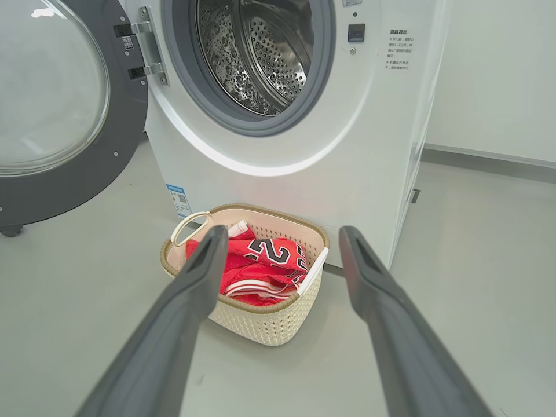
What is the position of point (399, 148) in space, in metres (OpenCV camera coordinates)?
(0.189, -0.093, 0.455)

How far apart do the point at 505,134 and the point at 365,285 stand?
109.9cm

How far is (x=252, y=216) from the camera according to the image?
65.5cm

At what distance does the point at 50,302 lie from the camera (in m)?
0.669

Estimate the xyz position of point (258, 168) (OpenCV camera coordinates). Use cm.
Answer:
(-4.3, -8.3, 61.0)

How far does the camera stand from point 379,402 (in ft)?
1.375

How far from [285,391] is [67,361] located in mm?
442

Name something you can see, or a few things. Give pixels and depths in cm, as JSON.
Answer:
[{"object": "washing machine door", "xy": [17, 197], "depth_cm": 45.0}, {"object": "white washing machine", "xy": [307, 162], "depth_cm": 54.7}]

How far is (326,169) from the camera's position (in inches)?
20.75

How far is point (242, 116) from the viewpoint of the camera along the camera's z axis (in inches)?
23.11

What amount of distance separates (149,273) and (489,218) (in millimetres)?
957

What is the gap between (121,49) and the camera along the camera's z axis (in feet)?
1.830

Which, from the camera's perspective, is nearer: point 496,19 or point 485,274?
point 485,274

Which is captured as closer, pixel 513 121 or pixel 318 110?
pixel 318 110

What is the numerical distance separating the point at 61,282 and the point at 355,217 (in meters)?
0.775

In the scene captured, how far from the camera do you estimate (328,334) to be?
21.51 inches

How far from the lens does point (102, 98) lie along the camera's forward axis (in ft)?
1.757

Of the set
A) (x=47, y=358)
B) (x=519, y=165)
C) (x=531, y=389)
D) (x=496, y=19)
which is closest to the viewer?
(x=531, y=389)
